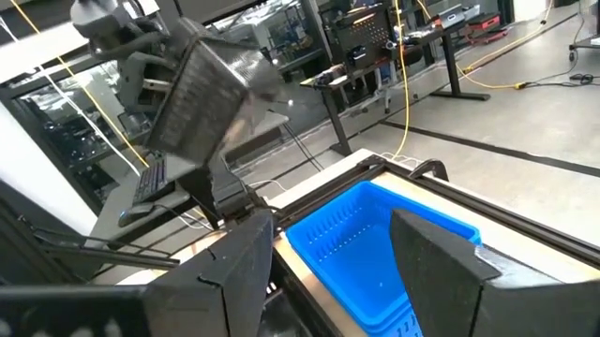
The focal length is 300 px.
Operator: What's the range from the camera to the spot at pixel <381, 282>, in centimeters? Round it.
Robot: About 31 cm.
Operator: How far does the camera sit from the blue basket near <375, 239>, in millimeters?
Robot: Maybe 352 mm.
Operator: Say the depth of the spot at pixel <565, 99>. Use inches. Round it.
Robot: Close to 102 in.
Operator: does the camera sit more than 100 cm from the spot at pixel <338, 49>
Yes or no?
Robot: Yes
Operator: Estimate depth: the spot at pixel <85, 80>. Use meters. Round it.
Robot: Its depth is about 3.51 m.
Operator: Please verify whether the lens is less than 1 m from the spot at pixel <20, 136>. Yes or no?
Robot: No
